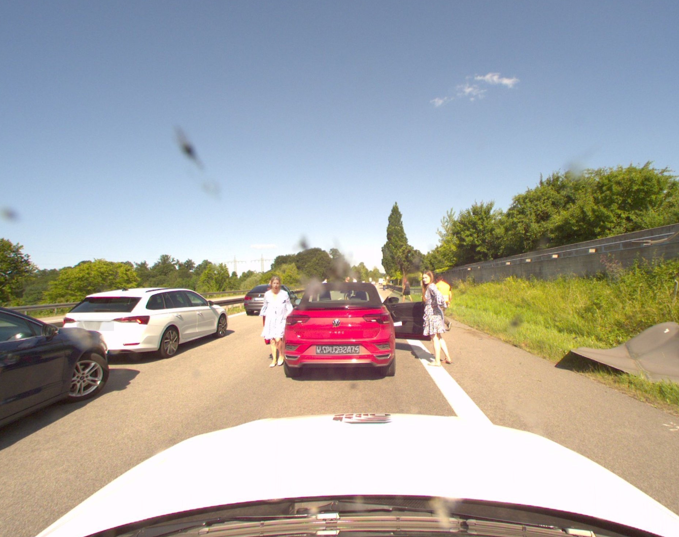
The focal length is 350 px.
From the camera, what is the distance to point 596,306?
9.79 metres

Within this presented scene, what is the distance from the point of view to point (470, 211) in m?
27.6

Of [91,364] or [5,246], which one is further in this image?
[5,246]

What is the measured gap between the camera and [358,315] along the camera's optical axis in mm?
5155

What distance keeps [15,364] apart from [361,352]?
392 centimetres

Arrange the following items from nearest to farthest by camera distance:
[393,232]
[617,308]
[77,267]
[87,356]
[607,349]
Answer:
[87,356] < [607,349] < [617,308] < [77,267] < [393,232]

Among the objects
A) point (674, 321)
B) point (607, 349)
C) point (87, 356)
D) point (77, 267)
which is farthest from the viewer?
point (77, 267)

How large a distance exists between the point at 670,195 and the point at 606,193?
8.04ft

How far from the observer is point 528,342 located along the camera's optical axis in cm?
778

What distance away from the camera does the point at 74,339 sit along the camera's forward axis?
185 inches

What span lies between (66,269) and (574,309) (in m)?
47.5

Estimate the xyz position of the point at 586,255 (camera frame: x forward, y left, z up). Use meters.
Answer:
(13.09, -9.53, 0.51)

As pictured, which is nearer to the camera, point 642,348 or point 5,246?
point 642,348

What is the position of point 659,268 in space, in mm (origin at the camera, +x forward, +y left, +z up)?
(8884, -8476, -8)

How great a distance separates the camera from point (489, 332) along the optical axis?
9810mm

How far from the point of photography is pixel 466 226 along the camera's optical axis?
28531 millimetres

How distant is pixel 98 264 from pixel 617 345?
46.6 meters

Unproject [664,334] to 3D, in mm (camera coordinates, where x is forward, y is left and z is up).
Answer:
(6583, -6425, -1288)

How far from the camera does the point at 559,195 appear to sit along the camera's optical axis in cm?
1864

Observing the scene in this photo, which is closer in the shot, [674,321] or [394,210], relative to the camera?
[674,321]

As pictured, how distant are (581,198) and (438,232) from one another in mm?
26625

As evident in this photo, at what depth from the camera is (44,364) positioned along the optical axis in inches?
160

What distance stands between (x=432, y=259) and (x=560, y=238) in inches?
1303
